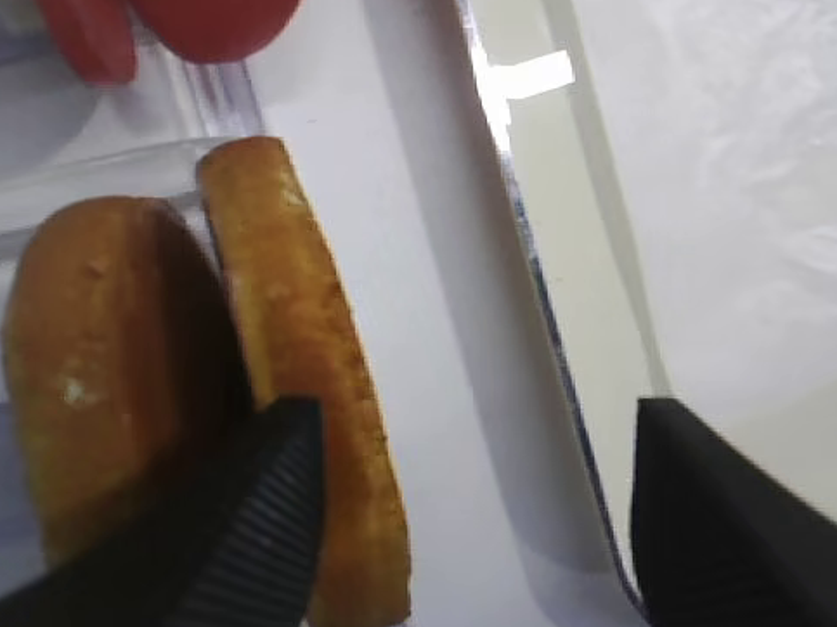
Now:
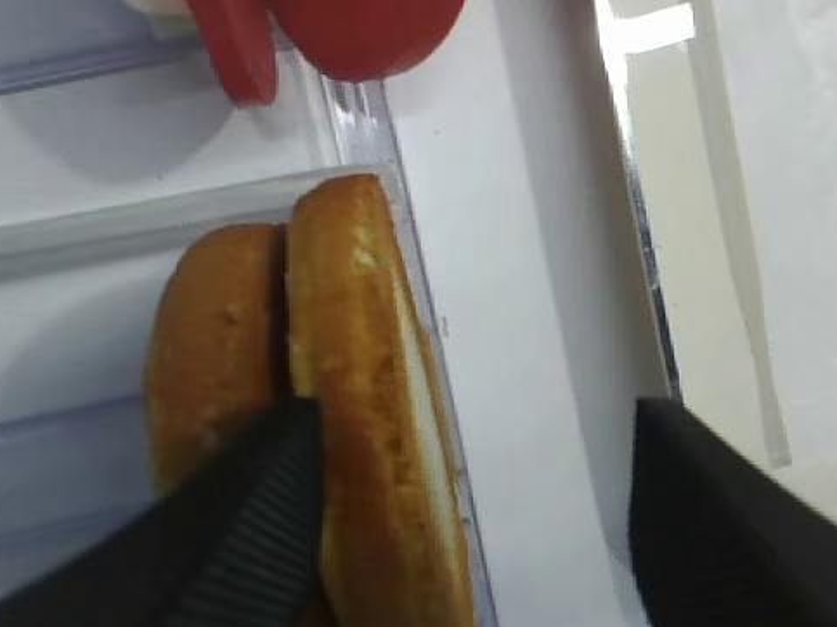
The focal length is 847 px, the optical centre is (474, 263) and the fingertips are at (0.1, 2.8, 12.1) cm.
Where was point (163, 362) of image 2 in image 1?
[22, 318]
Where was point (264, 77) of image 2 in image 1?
[117, 57]
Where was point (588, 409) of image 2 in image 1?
[481, 383]
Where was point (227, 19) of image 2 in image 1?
out of view
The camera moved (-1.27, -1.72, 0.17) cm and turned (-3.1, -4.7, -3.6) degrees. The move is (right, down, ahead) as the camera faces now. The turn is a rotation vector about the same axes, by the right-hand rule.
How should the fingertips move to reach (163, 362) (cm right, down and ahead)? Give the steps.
Match in image 1: (22, 318)
Lens distortion: small
Without the rotation = (22, 318) rotated by (3.1, 4.7, 3.6) degrees = (107, 246)
Shift in y = 246 − 362 = -116 px
Pixels from centre = 246 − 263 = -17 px
Depth = (focal length × move down − pixels from centre × move ahead) / shift = (847 × (-1.72) − (-17) × 0.17) / (-116) = (-1456.84 − (-2.89)) / (-116) = -1453.95 / (-116) = 12.5 cm
Right of the camera = (x − centre x) × depth / focal length = (163 − 474) × 12.5 / 847 = -4.6 cm
Down from the camera = (y − centre y) × depth / focal length = (362 − 263) × 12.5 / 847 = 1.5 cm
Offset = (right, down, depth) − fingertips = (-4.6, 1.5, 12.5) − (0.1, 2.8, 12.1) = (-4.7, -1.3, 0.4) cm
Would the fingertips close on that exact spot? maybe
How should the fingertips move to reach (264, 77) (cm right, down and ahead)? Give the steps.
Match in image 1: (117, 57)
Lens distortion: small
Without the rotation = (117, 57) rotated by (3.1, 4.7, 3.6) degrees = (206, -5)
Shift in y = -5 − 77 = -82 px
Pixels from centre = -5 − 263 = -268 px
Depth = (focal length × move down − pixels from centre × move ahead) / shift = (847 × (-1.72) − (-268) × 0.17) / (-82) = (-1456.84 − (-45.56)) / (-82) = -1411.28 / (-82) = 17.2 cm
Right of the camera = (x − centre x) × depth / focal length = (264 − 474) × 17.2 / 847 = -4.3 cm
Down from the camera = (y − centre y) × depth / focal length = (77 − 263) × 17.2 / 847 = -3.8 cm
Offset = (right, down, depth) − fingertips = (-4.3, -3.8, 17.2) − (0.1, 2.8, 12.1) = (-4.4, -6.6, 5.1) cm
Would the fingertips close on that exact spot? no
